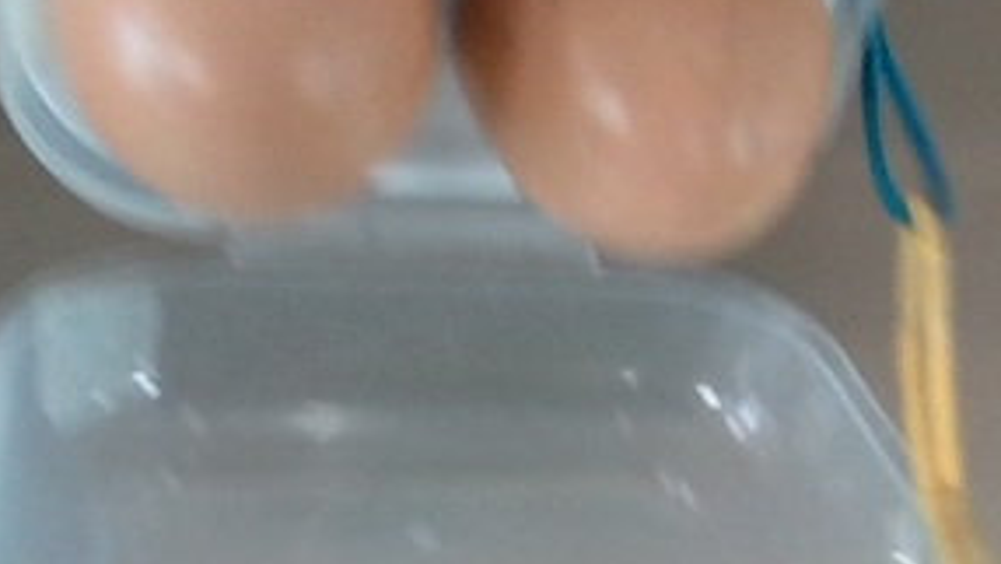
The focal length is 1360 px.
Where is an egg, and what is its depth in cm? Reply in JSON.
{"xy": [246, 19], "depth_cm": 13.2}
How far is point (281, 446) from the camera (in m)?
0.231
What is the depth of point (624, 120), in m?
0.147
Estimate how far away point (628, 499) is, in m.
0.250
